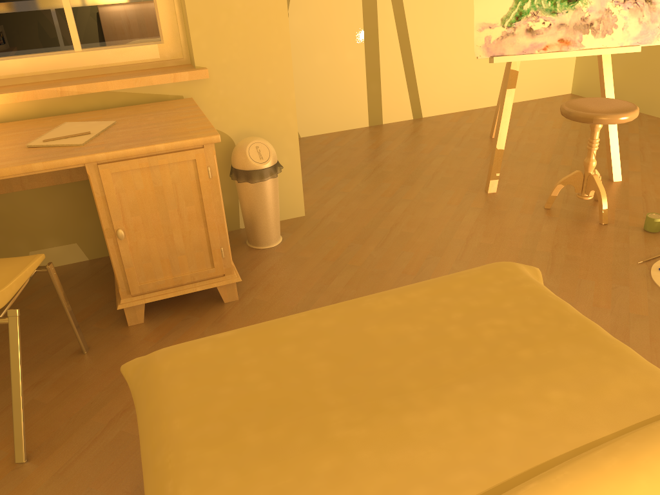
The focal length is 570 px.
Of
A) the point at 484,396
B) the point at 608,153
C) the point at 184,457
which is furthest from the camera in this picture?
the point at 608,153

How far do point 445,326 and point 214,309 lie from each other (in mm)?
1190

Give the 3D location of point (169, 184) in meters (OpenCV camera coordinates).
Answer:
(-0.59, -0.23, 2.10)

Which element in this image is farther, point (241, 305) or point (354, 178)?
point (354, 178)

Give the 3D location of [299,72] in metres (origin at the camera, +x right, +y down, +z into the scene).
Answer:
(-0.23, -1.29, 4.21)

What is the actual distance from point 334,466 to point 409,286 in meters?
0.67

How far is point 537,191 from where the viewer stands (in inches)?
128

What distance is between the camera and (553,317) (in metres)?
1.47

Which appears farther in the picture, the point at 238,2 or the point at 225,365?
the point at 238,2

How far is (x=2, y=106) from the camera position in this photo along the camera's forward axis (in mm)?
2408

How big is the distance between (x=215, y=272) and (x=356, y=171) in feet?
5.36

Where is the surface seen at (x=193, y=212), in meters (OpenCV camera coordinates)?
(-0.52, -0.13, 2.18)

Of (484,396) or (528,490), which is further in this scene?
(484,396)

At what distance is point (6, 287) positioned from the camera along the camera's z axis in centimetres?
172

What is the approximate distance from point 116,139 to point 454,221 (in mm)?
1695

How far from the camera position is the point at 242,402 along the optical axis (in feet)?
4.12

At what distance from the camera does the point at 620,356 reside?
1314 mm

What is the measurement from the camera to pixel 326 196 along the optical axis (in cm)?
336

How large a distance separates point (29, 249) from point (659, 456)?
8.67 feet

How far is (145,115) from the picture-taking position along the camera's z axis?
2386 mm

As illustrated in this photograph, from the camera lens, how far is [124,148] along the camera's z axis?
1981mm

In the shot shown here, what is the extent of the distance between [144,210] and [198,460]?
47.7 inches

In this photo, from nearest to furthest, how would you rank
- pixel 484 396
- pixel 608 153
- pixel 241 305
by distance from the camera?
pixel 484 396, pixel 241 305, pixel 608 153
